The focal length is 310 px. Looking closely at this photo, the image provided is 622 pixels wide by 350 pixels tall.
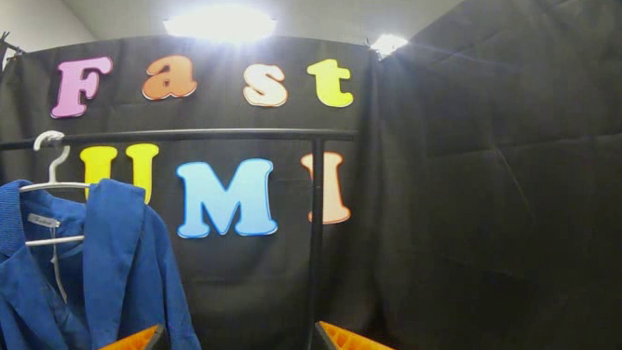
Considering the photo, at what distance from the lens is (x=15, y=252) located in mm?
231

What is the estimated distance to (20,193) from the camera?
274mm

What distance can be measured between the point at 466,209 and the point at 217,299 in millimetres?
970

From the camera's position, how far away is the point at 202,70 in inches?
44.37

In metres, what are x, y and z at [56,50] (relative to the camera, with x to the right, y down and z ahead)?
(-1.155, -0.734, 0.916)

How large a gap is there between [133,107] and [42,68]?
59.5 centimetres

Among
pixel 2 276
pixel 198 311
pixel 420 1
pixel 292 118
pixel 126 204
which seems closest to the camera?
pixel 2 276

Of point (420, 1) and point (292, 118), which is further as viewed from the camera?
point (420, 1)

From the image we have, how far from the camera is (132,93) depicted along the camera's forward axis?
1030 mm

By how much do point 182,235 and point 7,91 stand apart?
3.901 feet

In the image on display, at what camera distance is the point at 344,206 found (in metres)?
1.265

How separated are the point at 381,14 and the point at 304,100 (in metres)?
2.512

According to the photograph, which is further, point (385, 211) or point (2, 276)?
point (385, 211)

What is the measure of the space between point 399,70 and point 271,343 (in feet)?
4.845

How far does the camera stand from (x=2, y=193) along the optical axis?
0.234 m

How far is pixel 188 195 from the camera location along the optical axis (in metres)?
1.023

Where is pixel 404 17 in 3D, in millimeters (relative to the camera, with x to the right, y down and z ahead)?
(1202, -2053, 2900)

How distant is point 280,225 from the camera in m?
1.130

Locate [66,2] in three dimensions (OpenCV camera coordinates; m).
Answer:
(-2.522, -2.368, 1.935)

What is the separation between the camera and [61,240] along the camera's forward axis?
0.314m

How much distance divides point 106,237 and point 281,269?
84.0 cm

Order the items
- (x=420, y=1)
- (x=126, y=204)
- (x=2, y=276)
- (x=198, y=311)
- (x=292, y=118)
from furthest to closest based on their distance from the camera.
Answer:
(x=420, y=1) → (x=292, y=118) → (x=198, y=311) → (x=126, y=204) → (x=2, y=276)

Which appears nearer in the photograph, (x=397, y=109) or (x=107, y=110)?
(x=107, y=110)
